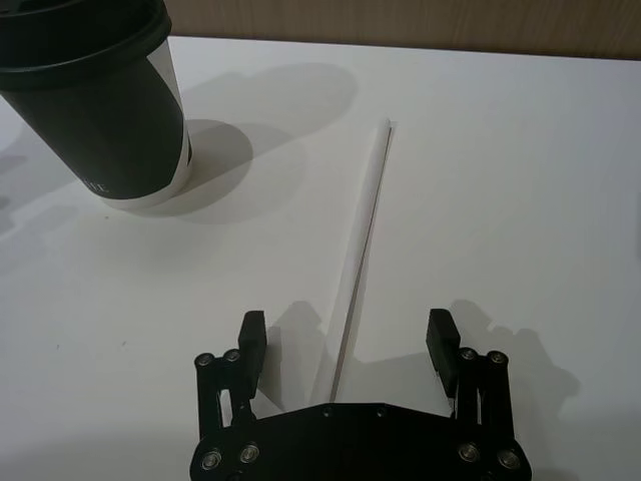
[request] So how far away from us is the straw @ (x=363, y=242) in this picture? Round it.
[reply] It's roughly 8 in from the lens.
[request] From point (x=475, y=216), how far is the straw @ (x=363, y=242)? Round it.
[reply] 3 in or so.
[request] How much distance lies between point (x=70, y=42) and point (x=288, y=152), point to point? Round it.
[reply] It comes to 5 in.
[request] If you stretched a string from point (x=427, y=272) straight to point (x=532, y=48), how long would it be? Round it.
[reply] Roughly 10 in in a straight line.
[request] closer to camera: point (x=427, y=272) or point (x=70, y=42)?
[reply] Point (x=70, y=42) is nearer the lens.
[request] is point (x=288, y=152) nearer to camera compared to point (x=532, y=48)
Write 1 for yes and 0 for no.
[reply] 1
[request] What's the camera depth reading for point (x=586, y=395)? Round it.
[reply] Roughly 6 in from the viewpoint.
